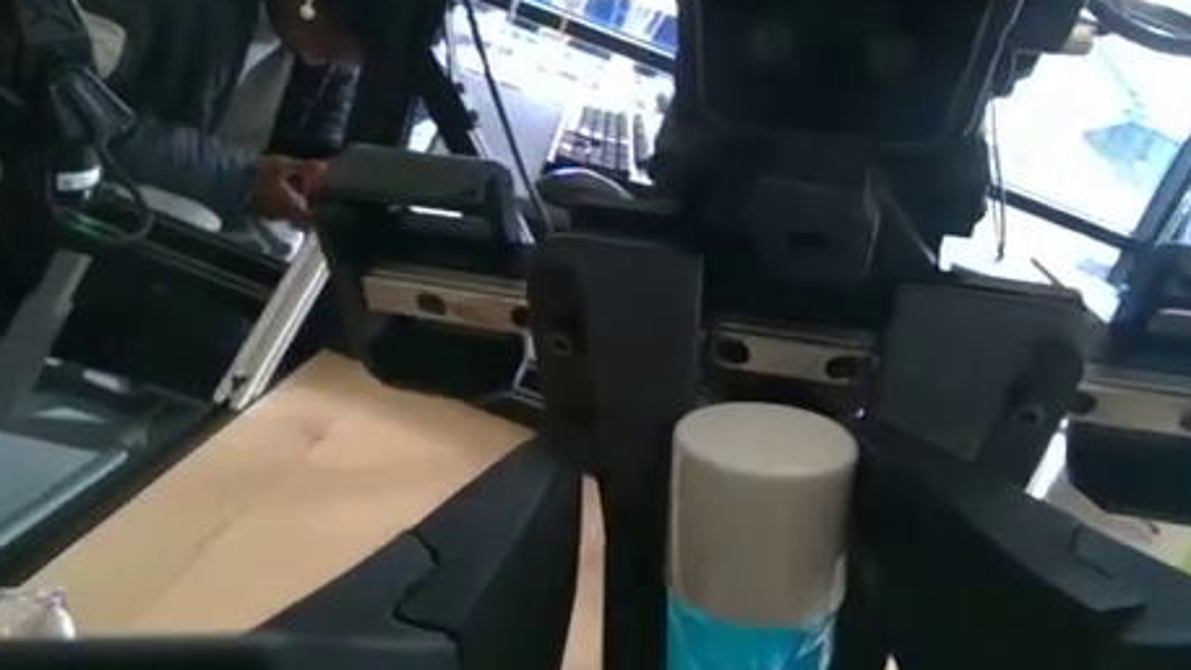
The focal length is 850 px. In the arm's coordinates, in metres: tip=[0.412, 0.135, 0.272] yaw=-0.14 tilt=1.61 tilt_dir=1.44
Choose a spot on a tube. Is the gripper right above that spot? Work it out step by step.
Tube: at (751, 616)
Going straight down, the gripper lands at: (666, 599)
Offset right in the picture ≈ 0.005 m
Offset up in the picture ≈ -0.016 m
Picture right, in the arm's axes = (cos(yaw), sin(yaw)) = (cos(-0.14), sin(-0.14)) = (0.990, -0.140)
Picture up, in the arm's axes = (-sin(yaw), cos(yaw)) = (0.140, 0.990)
Move = offset right × picture right + offset up × picture up = 0.005 × (0.990, -0.140) + (-0.016) × (0.140, 0.990) = (0.003, -0.017) m
Goal = tip + move = (0.412, 0.135) + (0.003, -0.017) = (0.415, 0.118) m
Distance to move = √(0.003² + (-0.017)²) = 0.017 m
Lined up (within 0.02 m)? 0.017 < 0.02, so yes
